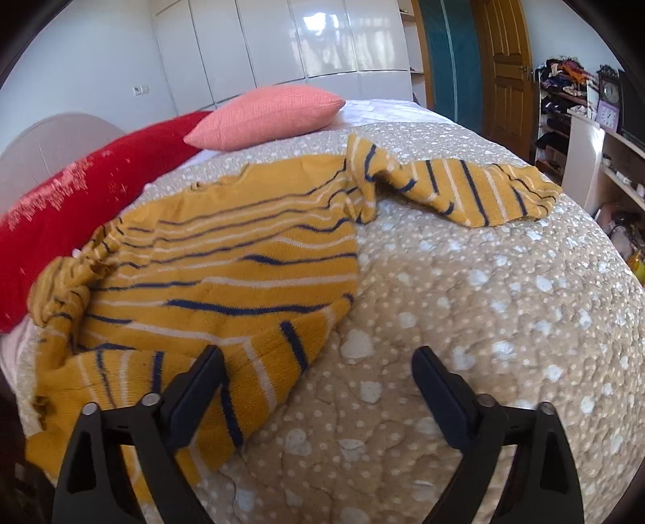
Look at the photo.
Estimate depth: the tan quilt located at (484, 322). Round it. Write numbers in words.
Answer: Four inches.
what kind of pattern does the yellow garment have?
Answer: it has navy and whitish stripes.
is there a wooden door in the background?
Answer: yes, there is
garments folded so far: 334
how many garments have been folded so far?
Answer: 334 garments
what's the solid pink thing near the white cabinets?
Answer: a pillow
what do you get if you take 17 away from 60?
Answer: taking 17 away from 60 leaves 43.
